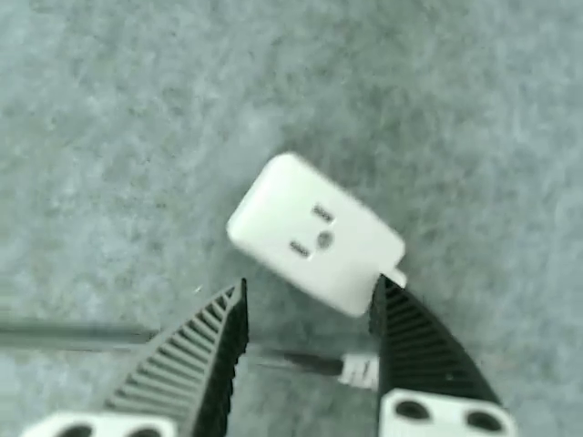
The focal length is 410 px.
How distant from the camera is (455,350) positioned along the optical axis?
0.084 meters

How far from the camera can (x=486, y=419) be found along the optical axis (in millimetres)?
69

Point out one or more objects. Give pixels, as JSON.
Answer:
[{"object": "socket", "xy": [315, 235]}, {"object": "plug", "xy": [361, 368]}]

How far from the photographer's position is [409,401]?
6.8 centimetres

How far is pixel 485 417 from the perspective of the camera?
0.225 feet
